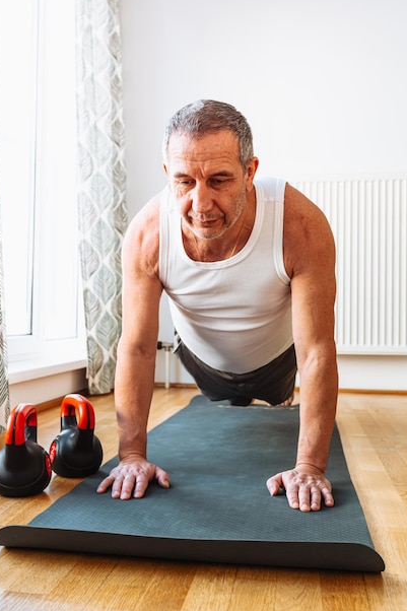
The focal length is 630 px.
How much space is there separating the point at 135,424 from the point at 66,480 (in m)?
0.27

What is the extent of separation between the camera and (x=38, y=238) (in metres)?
3.24

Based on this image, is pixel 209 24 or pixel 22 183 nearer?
pixel 22 183

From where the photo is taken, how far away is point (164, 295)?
4.02m

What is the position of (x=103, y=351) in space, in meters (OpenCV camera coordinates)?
(-0.56, 0.26, 3.50)

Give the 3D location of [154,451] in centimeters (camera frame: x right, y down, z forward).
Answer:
(-15, 45, 196)

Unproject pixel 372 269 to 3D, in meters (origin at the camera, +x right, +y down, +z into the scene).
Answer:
(1.02, -0.22, 3.82)

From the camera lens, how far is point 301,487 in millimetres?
1388

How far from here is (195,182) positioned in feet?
4.52

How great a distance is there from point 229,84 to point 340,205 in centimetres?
105

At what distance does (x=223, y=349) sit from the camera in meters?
1.96

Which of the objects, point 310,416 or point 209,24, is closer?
point 310,416

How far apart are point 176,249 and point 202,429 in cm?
97

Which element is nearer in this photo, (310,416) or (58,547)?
(58,547)

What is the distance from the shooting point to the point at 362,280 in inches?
150

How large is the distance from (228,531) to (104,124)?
9.51 ft

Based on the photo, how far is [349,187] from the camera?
383 centimetres

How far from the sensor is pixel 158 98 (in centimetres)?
409

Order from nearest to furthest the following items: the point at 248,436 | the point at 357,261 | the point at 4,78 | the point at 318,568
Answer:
the point at 318,568 → the point at 248,436 → the point at 4,78 → the point at 357,261

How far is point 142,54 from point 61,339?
6.37 feet

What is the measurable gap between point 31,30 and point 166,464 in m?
2.47

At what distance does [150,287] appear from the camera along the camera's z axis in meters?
1.63

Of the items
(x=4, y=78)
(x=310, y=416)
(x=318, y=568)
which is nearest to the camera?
(x=318, y=568)
